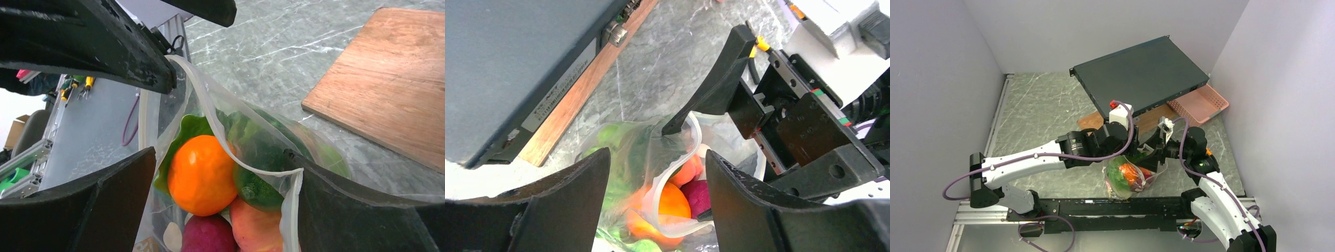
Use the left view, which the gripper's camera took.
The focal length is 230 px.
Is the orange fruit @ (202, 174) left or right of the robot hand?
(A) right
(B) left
B
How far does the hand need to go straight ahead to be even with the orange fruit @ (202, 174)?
0.9 centimetres.
